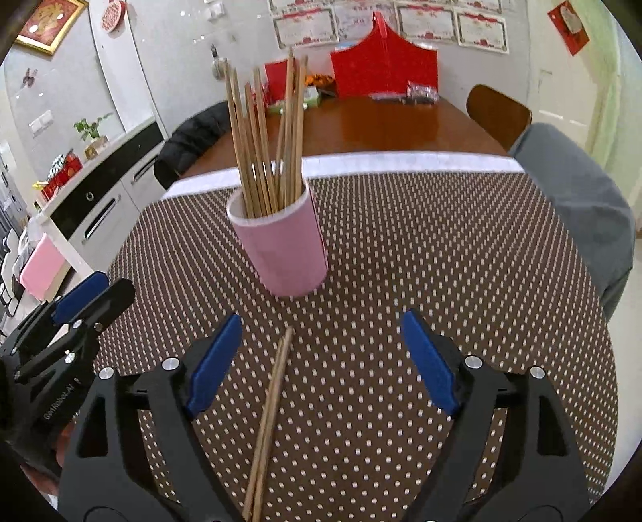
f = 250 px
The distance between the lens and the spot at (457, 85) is 846 millimeters.
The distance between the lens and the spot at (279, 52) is 854 millimeters.
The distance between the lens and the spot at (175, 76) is 918 millimeters.
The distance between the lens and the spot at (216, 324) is 252 millimeters.
